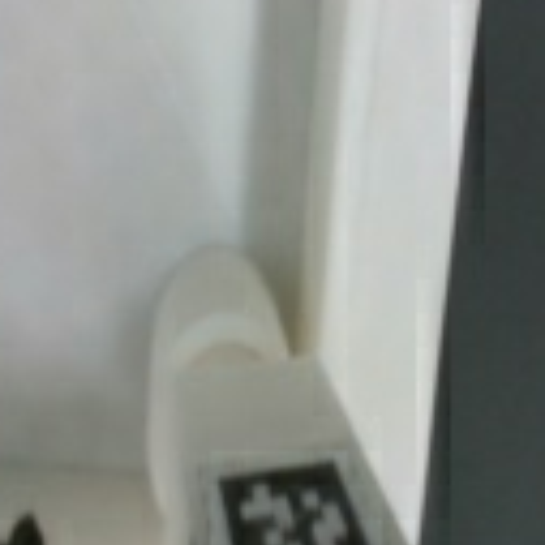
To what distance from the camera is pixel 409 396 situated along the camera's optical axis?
0.151 meters

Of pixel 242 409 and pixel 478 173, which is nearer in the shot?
pixel 242 409

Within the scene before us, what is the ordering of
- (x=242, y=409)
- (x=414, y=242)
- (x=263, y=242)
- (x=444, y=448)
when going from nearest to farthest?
(x=242, y=409)
(x=414, y=242)
(x=263, y=242)
(x=444, y=448)

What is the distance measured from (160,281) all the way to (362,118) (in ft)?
0.186

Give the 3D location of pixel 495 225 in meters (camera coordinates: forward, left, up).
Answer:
(0.178, -0.059, 0.007)

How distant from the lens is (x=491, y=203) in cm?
17.6

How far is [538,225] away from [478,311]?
20 mm

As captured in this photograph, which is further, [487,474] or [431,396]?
[487,474]

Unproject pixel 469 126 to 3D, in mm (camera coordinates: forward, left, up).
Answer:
(171, -50, 21)

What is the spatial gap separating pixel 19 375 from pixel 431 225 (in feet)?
0.324

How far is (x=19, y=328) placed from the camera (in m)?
0.162

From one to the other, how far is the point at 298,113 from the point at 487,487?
0.083 metres

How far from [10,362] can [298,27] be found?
0.082 m

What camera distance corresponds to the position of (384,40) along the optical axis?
135 mm

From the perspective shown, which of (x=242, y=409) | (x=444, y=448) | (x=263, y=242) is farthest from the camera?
(x=444, y=448)

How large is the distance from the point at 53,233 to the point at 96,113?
19mm

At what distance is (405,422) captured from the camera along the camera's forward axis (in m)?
0.152

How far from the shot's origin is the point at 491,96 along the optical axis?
17.1 centimetres

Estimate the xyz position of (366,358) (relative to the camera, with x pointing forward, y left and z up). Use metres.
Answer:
(0.148, -0.021, -0.011)

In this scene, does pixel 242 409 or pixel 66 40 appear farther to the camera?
pixel 66 40

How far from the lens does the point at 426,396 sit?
15.1 cm

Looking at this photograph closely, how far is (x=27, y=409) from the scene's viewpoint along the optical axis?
6.54 inches

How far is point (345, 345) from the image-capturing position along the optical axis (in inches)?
5.76
